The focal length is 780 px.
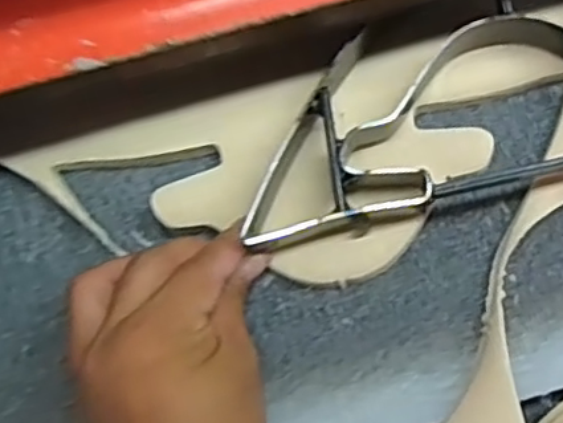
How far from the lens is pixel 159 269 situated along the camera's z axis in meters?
0.348

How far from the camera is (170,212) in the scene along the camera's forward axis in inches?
15.01

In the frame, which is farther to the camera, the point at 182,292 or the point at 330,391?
the point at 330,391

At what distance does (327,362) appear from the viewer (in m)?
0.375

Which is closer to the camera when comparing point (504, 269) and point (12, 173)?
point (504, 269)

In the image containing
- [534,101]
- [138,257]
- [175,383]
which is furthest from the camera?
[534,101]

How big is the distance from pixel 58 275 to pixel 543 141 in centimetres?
25.0

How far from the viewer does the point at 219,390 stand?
1.061ft

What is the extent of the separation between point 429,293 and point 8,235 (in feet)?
0.689

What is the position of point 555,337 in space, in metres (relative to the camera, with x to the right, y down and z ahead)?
(0.129, 0.059, 0.365)

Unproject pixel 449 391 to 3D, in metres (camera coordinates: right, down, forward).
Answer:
(0.077, 0.082, 0.363)

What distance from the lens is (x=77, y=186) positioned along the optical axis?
40.8cm

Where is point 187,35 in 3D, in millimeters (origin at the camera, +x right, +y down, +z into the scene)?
(-38, -72, 322)

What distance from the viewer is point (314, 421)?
0.367m

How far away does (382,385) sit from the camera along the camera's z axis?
369mm

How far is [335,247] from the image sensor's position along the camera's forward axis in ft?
1.225

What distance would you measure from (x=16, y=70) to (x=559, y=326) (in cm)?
26.7

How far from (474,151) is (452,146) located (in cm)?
1.1

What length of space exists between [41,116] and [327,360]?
0.596 ft

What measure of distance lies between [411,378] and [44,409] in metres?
0.172

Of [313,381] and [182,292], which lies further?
[313,381]

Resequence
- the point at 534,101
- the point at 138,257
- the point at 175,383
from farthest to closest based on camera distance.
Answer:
1. the point at 534,101
2. the point at 138,257
3. the point at 175,383

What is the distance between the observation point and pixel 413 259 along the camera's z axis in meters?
0.381
